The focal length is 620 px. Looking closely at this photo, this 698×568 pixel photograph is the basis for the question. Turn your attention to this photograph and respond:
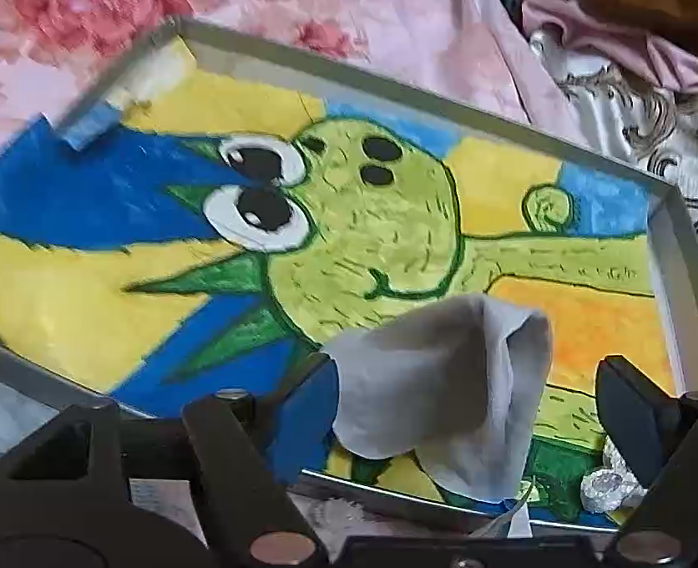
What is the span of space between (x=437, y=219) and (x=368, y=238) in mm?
46

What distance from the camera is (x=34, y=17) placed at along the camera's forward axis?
366 mm

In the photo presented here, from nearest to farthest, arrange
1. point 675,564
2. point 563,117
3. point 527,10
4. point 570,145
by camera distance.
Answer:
point 675,564 < point 570,145 < point 563,117 < point 527,10

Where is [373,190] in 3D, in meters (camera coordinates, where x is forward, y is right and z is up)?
(0.349, 0.013, 0.052)

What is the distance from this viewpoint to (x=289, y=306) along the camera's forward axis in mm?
286

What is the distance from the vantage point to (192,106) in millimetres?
354

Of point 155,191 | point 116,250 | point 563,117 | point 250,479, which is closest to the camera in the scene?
point 250,479

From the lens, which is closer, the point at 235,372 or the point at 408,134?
the point at 235,372

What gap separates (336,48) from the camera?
427 millimetres

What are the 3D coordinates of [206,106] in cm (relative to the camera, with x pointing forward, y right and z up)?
(35.8, -8.8, 10.3)

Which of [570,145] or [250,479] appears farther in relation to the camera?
[570,145]

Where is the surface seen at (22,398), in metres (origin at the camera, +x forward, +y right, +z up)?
(0.201, -0.119, -0.043)

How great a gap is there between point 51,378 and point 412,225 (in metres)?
0.208

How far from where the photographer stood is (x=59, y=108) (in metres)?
0.331

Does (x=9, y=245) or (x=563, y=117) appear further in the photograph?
(x=563, y=117)

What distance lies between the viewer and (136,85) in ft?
1.095

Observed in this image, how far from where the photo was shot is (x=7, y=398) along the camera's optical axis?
20.1cm

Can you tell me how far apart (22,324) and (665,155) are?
0.408 meters

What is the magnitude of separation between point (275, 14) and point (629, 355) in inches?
13.46

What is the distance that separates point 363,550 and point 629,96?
1.594 feet

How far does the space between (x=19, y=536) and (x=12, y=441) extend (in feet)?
0.483

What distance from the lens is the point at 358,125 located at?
0.377 meters

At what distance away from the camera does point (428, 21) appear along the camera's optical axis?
1.584 ft
